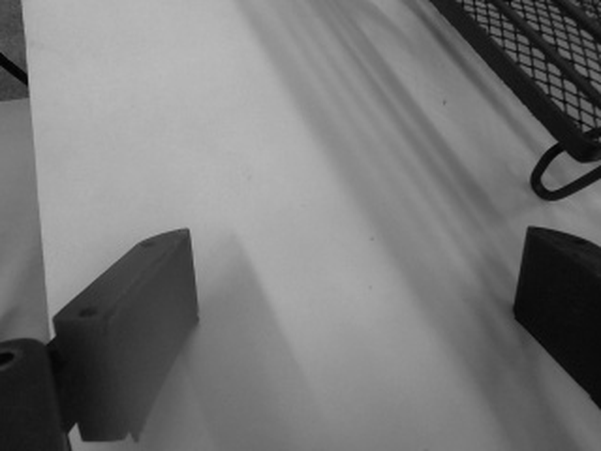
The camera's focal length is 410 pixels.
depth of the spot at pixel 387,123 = 12.9 centimeters.
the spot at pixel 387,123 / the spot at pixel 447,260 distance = 4.9 centimeters.
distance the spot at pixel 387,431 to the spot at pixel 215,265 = 5.8 centimeters.
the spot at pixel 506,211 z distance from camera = 11.1 centimeters.
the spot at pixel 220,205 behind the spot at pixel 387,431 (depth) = 3.1 centimeters.
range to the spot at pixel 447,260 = 10.5 centimeters.
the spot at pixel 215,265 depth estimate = 10.9 centimeters.
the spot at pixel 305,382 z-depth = 9.3 centimeters.
